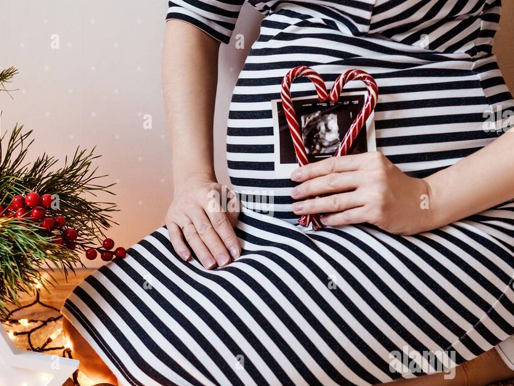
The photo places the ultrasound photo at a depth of 34 inches.
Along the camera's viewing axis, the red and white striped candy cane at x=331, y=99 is 33 inches out.
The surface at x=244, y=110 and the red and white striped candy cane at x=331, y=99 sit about 4 inches from each other.
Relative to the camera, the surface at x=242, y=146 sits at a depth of 36 inches.
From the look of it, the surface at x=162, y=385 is 32 inches from the camera.
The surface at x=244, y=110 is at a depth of 36 inches.
